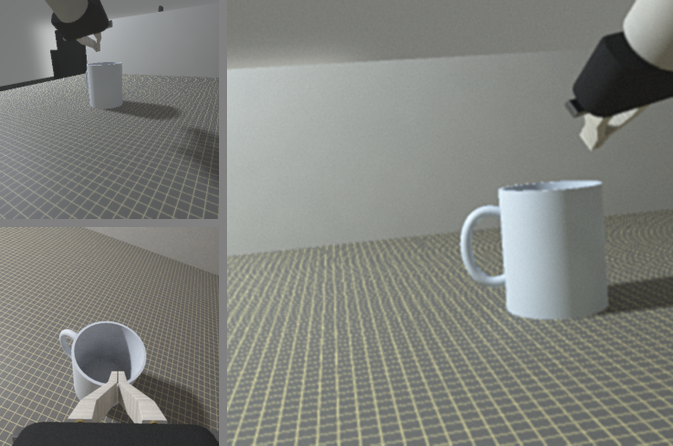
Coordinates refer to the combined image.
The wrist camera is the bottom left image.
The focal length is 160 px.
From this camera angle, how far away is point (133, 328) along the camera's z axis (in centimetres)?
36.0

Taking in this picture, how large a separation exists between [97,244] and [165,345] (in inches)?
16.34

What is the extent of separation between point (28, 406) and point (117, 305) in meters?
0.267

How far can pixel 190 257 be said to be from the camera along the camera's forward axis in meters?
0.550

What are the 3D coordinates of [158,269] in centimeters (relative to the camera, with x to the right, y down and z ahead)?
(15.9, -21.4, 51.9)

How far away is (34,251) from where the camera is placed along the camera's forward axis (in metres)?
0.474

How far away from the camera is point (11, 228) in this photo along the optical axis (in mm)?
524

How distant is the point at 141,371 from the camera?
0.183m

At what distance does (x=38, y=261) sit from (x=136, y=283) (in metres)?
0.270

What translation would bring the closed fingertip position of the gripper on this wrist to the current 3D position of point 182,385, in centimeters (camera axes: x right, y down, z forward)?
(12.7, 5.4, 16.0)

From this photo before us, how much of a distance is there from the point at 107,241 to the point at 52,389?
1.738ft

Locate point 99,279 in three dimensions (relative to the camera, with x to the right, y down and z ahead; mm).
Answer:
(-26, -154, 443)

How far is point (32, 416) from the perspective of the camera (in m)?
0.237

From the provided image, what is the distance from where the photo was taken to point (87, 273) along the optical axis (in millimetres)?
449

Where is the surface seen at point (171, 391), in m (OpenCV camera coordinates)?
(0.111, 0.098, 0.286)

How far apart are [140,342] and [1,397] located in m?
0.215

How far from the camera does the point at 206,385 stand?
302mm

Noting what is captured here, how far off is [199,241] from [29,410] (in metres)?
0.632

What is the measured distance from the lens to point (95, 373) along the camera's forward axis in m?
0.282
